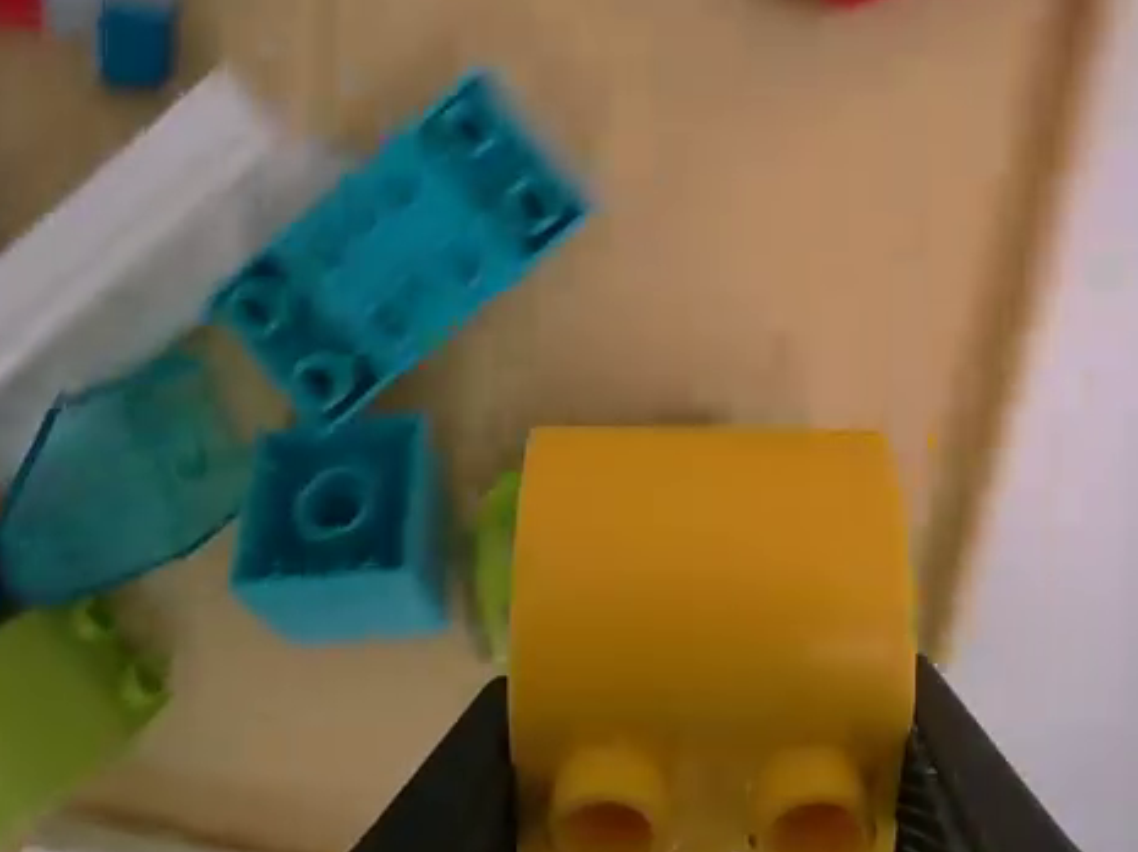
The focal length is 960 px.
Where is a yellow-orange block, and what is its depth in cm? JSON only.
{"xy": [715, 583], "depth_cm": 7.7}
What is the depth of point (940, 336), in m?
0.194
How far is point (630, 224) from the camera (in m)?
0.188
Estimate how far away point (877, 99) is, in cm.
18.6
